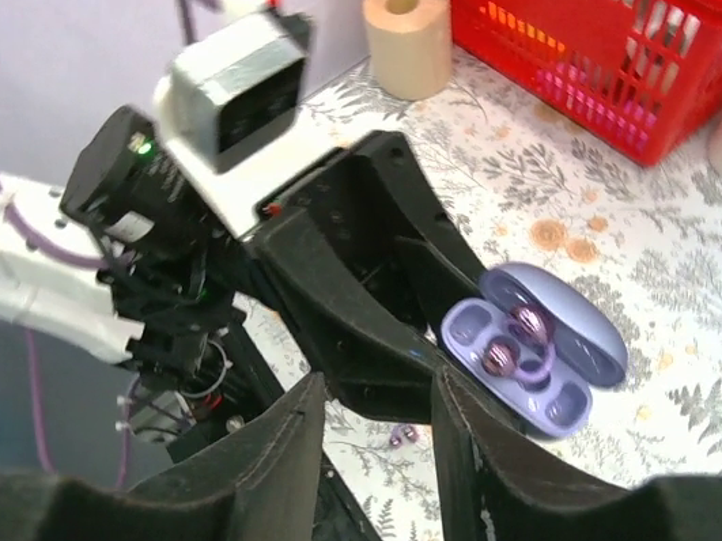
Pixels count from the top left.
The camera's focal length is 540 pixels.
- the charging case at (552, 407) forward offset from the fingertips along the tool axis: 2cm.
